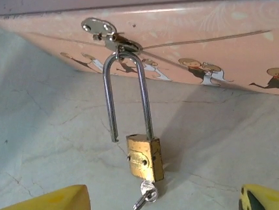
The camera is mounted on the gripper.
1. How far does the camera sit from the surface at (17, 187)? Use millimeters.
That's 245 millimeters.
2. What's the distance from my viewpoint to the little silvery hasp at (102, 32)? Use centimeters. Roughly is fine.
It's roughly 14 centimeters from the lens.
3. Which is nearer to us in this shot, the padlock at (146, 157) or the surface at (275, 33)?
The nearer one is the surface at (275, 33).
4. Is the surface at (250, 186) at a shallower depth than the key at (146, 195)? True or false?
true
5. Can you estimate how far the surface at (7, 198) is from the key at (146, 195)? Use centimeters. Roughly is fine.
That's roughly 15 centimeters.
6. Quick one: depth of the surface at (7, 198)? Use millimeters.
It's 248 millimeters away.
